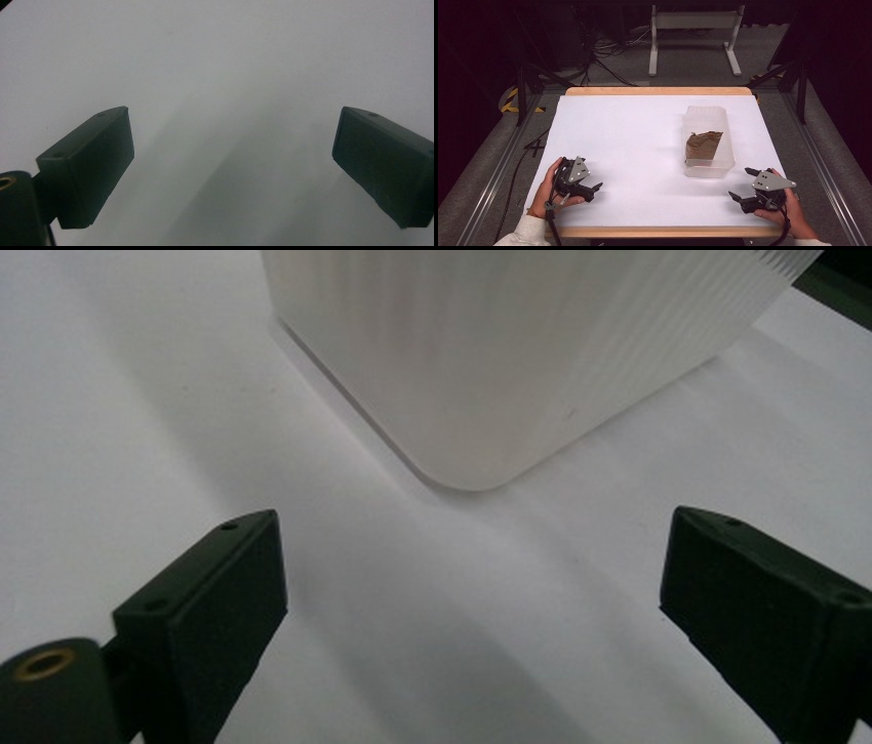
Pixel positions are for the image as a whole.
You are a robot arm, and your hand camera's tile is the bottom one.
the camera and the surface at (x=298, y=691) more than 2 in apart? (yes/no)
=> yes
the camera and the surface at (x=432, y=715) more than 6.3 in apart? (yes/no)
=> no
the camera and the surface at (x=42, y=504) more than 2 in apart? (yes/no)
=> yes
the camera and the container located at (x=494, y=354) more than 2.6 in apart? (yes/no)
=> yes
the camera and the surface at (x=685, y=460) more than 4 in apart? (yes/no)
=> yes
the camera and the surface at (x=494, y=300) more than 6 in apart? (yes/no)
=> no
